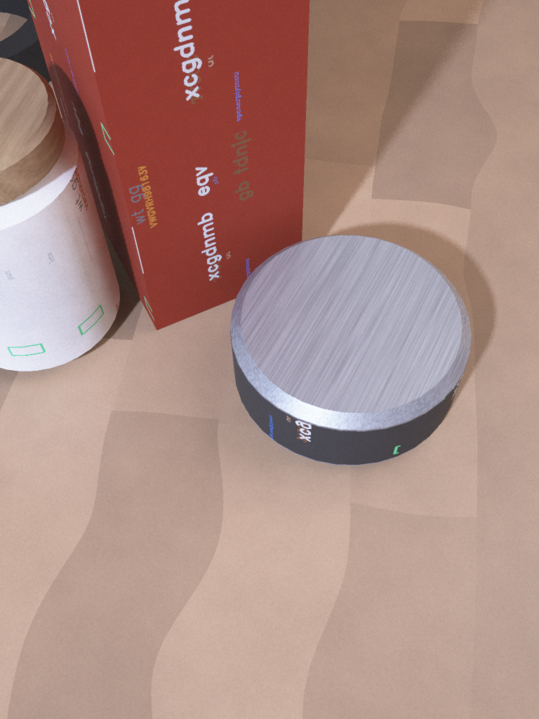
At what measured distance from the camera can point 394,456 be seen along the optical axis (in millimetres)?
263

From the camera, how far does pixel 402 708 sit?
0.735 ft

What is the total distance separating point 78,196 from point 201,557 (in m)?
0.13

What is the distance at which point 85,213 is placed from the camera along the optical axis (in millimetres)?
252

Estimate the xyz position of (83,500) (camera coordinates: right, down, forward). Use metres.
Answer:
(-0.066, 0.050, 0.262)

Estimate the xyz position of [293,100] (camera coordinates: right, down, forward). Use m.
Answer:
(0.008, -0.084, 0.241)

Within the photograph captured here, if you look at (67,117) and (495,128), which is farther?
(495,128)

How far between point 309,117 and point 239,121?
14.5 cm

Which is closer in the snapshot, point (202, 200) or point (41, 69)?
point (202, 200)

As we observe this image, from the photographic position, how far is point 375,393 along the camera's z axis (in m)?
0.24

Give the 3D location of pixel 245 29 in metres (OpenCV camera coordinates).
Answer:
(-0.007, -0.094, 0.213)

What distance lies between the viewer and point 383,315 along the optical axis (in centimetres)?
26.1

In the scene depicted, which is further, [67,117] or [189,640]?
[67,117]

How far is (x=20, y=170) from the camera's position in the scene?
0.22 meters

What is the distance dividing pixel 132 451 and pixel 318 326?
0.08 metres

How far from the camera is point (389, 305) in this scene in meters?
0.26

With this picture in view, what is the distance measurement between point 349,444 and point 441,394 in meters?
0.04

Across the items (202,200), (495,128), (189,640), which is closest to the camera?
(189,640)

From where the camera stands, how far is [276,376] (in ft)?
0.81

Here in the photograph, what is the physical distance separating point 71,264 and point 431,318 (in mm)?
125

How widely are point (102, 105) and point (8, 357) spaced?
0.11 metres

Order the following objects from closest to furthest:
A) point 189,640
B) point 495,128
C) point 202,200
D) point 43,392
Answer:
point 189,640 → point 202,200 → point 43,392 → point 495,128

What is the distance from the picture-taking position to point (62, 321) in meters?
0.27
